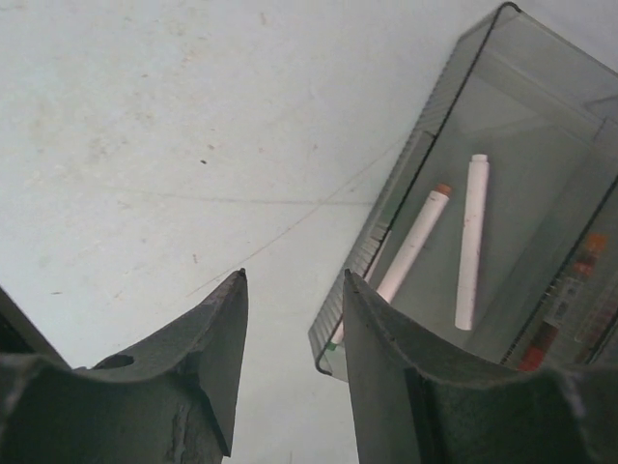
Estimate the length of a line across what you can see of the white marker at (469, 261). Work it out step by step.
Actual size ≈ 12.1 cm
Endpoints: (463, 329), (480, 154)
Apparent size = √((480 − 463)² + (329 − 154)²) = 176 px
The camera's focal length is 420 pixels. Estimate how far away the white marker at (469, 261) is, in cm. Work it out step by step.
Depth = focal length × actual size / apparent size = 420 × 12.1 / 176 = 28.9 cm
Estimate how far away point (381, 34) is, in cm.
27.8
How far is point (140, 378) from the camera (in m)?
0.058
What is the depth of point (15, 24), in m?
0.254
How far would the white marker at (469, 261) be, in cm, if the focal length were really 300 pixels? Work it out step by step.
Depth = focal length × actual size / apparent size = 300 × 12.1 / 176 = 20.6 cm
